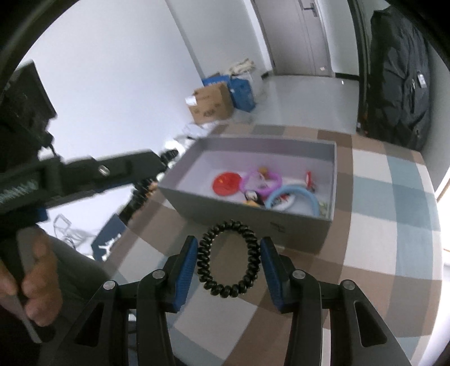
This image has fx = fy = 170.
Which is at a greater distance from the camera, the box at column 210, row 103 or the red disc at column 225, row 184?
box
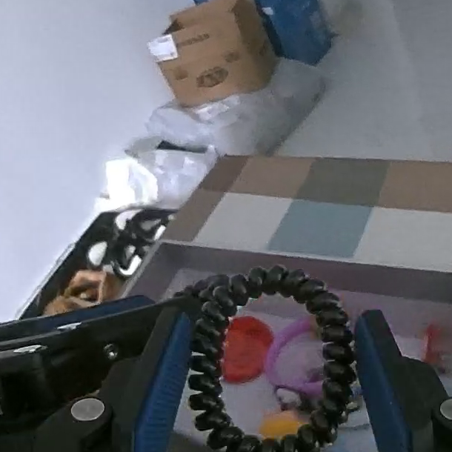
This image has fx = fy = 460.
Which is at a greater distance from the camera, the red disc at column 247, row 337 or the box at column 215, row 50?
box
